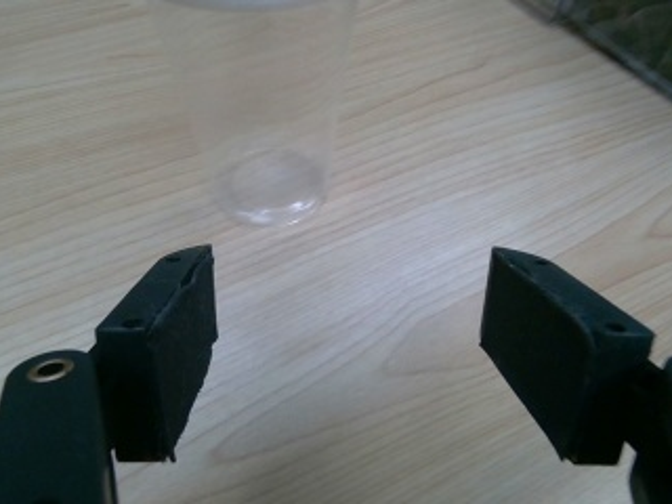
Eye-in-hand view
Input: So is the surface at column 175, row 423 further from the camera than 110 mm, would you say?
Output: no
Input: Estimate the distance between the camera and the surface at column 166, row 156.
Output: 205 mm
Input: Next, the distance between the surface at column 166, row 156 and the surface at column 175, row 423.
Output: 157 mm
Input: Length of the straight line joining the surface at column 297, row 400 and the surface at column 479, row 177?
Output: 128 mm
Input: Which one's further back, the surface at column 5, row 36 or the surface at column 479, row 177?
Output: the surface at column 5, row 36
